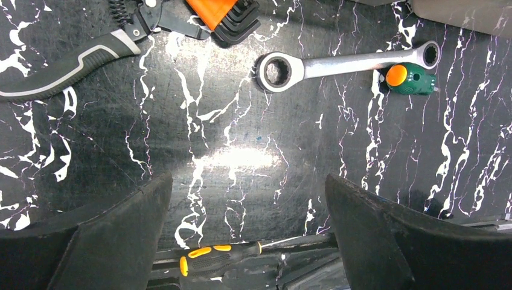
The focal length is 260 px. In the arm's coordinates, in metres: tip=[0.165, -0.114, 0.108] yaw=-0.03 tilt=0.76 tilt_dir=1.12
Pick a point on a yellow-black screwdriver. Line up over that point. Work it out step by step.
Yellow-black screwdriver: at (211, 260)
Where the gripper would land: (209, 147)
Offset right in the image ≈ -0.004 m
Offset up in the image ≈ -0.107 m
Image right, in the arm's axes = (cos(yaw), sin(yaw)) = (cos(-0.03), sin(-0.03)) = (1.000, -0.030)
Image up, in the arm's axes = (-sin(yaw), cos(yaw)) = (0.030, 1.000)
Move = offset right × image right + offset up × image up = -0.004 × (1.000, -0.030) + (-0.107) × (0.030, 1.000) = (-0.007, -0.107) m
Goal = tip + move = (0.165, -0.114) + (-0.007, -0.107) = (0.158, -0.221) m
Distance to move = √((-0.007)² + (-0.107)²) = 0.107 m
Already lined up (within 0.02 m)? 0.107 ≥ 0.02, so no
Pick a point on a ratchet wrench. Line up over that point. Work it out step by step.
Ratchet wrench: at (344, 60)
Where the gripper would land: (209, 147)
Offset right in the image ≈ 0.141 m
Offset up in the image ≈ 0.082 m
Image right, in the arm's axes = (cos(yaw), sin(yaw)) = (cos(-0.03), sin(-0.03)) = (1.000, -0.030)
Image up, in the arm's axes = (-sin(yaw), cos(yaw)) = (0.030, 1.000)
Move = offset right × image right + offset up × image up = 0.141 × (1.000, -0.030) + 0.082 × (0.030, 1.000) = (0.143, 0.078) m
Goal = tip + move = (0.165, -0.114) + (0.143, 0.078) = (0.308, -0.036) m
Distance to move = √(0.143² + 0.078²) = 0.163 m
Already lined up (within 0.02 m)? 0.163 ≥ 0.02, so no
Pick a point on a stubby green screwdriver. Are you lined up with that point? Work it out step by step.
Stubby green screwdriver: at (407, 78)
Where the gripper would land: (209, 147)
Offset right in the image ≈ 0.199 m
Offset up in the image ≈ 0.065 m
Image right, in the arm's axes = (cos(yaw), sin(yaw)) = (cos(-0.03), sin(-0.03)) = (1.000, -0.030)
Image up, in the arm's axes = (-sin(yaw), cos(yaw)) = (0.030, 1.000)
Move = offset right × image right + offset up × image up = 0.199 × (1.000, -0.030) + 0.065 × (0.030, 1.000) = (0.201, 0.059) m
Goal = tip + move = (0.165, -0.114) + (0.201, 0.059) = (0.366, -0.055) m
Distance to move = √(0.201² + 0.059²) = 0.209 m
Lined up (within 0.02 m)? 0.209 ≥ 0.02, so no
